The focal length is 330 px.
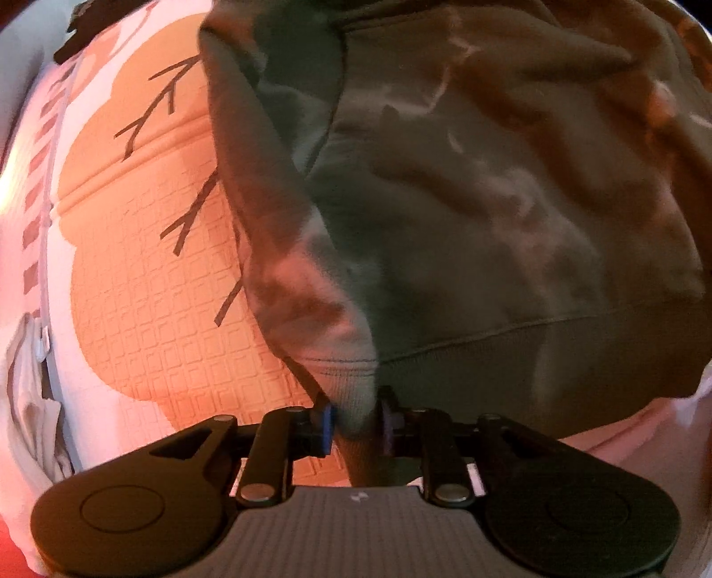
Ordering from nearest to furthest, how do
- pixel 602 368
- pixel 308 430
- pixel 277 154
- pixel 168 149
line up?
pixel 308 430
pixel 277 154
pixel 602 368
pixel 168 149

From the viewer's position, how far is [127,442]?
193mm

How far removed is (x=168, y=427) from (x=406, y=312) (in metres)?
0.170

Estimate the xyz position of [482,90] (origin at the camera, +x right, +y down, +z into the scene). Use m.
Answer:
(0.081, -0.145, 0.167)

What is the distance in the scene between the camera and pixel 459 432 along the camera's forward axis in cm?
9.4

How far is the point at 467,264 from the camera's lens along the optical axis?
169mm

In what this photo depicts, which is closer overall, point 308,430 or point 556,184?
point 308,430

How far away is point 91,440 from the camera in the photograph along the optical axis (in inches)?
7.77

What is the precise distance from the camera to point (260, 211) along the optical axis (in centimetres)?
12.9

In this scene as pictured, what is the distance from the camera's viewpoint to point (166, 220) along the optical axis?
0.628 ft

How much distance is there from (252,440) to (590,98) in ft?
0.945

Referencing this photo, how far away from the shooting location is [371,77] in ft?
0.572

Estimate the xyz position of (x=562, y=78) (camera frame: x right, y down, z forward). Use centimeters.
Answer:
(14.5, -16.9, 15.7)

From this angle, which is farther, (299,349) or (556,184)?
(556,184)

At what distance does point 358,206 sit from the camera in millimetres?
175

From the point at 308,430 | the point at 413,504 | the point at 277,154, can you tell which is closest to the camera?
the point at 413,504

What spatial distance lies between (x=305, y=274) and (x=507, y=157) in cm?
14.2

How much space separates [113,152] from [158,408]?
210 mm

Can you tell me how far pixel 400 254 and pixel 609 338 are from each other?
14.1cm

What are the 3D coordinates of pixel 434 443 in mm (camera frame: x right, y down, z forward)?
(21, 33, 83)

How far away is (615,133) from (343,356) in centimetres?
24.0

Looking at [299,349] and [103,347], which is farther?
[103,347]

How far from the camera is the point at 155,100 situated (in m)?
0.195
